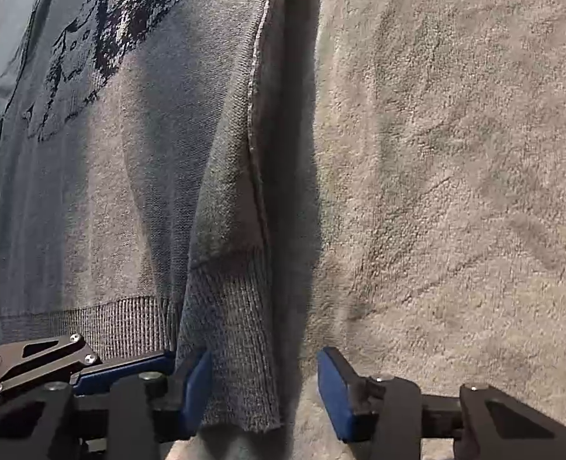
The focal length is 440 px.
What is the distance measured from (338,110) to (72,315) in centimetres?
23.1

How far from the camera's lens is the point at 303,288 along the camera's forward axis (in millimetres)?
165

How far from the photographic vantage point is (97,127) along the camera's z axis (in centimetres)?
29.8

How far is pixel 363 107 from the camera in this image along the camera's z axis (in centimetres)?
16.7

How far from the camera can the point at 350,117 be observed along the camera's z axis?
0.17m

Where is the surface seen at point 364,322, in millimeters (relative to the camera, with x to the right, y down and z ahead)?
(30, 33, 153)

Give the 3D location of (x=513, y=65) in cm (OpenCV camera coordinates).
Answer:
(8.3, -5.9, 13.2)

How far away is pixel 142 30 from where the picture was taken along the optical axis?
28.2cm

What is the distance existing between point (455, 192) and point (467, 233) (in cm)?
1.5

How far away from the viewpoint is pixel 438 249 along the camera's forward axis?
141 millimetres

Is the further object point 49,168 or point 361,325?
point 49,168

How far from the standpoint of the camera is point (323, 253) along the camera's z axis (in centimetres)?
16.8

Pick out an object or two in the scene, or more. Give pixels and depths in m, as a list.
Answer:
- grey knitted sweater [142, 145]: 0.251 m
- beige fleece blanket [522, 156]: 0.127 m

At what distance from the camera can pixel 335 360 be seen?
0.385 ft

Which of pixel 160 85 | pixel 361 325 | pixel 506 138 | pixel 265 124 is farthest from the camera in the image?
pixel 160 85

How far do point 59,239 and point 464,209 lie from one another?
295mm

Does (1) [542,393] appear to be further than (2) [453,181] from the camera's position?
No

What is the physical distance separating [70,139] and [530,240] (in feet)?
1.12
